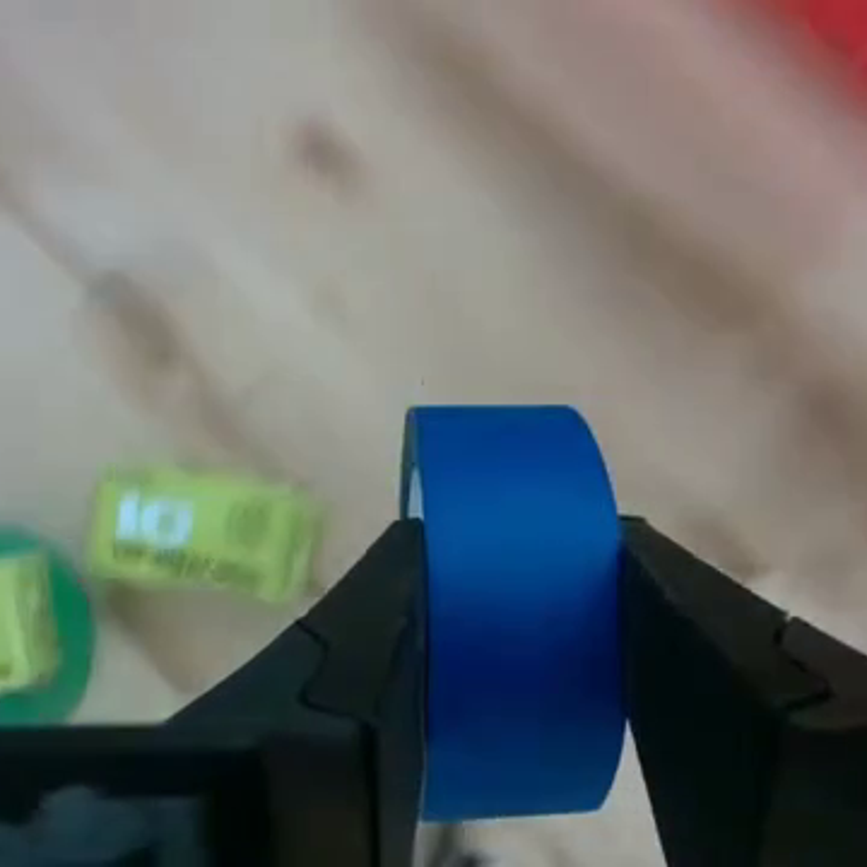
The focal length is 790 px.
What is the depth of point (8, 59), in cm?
21.9
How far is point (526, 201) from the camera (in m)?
0.202
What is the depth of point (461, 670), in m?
0.088
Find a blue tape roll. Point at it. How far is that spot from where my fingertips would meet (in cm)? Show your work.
Where the fingertips would meet: at (535, 568), depth ≈ 10.9 cm
Blue tape roll: at (506, 490), depth ≈ 9.6 cm
Forward = object depth - fingertip depth = 9.6 - 10.9 = -1.3 cm
Right of the fingertips ≈ -0.5 cm
Down from the fingertips ≈ -1.2 cm
Distance = √(forward² + right² + down²) = √((-1.3)² + (-0.5)² + (-1.2)²) = 1.8 cm
